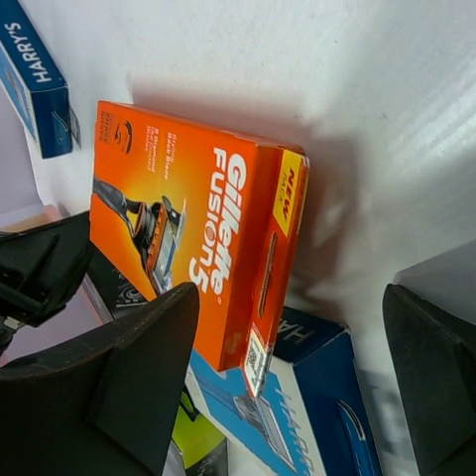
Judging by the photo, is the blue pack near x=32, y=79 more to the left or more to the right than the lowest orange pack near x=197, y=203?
left
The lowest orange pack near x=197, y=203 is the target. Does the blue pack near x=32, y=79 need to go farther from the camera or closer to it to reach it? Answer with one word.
closer
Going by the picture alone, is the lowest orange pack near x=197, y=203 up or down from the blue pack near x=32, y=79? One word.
down
